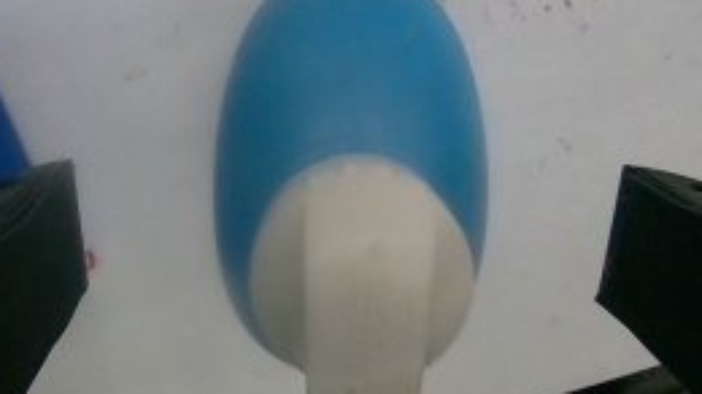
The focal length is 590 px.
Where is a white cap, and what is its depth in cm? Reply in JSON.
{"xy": [363, 276], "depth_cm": 7.7}
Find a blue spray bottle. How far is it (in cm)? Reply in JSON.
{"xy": [349, 184], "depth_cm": 8.5}
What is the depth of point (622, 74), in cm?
25.9
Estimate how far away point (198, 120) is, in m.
0.272
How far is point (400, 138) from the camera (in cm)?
9.4
